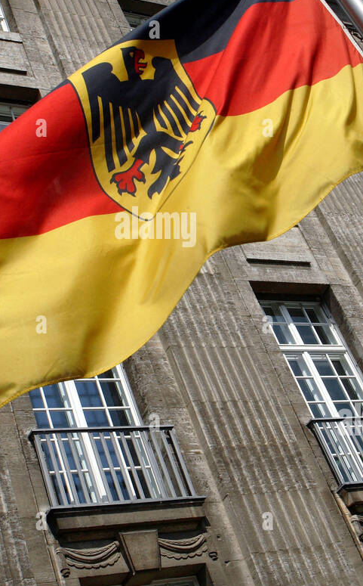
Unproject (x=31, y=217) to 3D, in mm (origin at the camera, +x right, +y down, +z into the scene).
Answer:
(-1223, -615, 7244)

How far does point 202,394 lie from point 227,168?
5859 mm

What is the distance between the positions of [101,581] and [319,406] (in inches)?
202

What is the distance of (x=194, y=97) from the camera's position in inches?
318

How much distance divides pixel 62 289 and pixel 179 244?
38.7 inches

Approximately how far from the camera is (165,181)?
759 cm

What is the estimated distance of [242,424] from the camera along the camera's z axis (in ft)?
41.6

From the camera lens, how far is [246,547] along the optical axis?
1133cm

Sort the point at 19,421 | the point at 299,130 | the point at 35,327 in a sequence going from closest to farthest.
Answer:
the point at 35,327 → the point at 299,130 → the point at 19,421

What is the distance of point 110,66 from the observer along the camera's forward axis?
317 inches

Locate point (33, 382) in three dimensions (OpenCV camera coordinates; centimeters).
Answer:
(-105, 63, 633)

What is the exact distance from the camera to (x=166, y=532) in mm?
11264

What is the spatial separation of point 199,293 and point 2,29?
7735 mm

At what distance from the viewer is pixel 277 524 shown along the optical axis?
463 inches

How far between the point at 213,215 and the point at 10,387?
2116 mm

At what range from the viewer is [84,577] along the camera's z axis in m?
10.4

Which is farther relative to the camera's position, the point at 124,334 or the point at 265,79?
the point at 265,79

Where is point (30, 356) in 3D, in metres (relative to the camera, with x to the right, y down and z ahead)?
(-1.09, 0.46, 6.44)

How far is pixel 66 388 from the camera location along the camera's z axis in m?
12.6

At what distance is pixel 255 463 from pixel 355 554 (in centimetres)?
174

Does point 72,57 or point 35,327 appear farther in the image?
point 72,57

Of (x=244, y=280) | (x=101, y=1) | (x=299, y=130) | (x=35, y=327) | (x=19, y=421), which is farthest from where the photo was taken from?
(x=101, y=1)

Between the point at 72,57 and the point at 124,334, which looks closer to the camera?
the point at 124,334
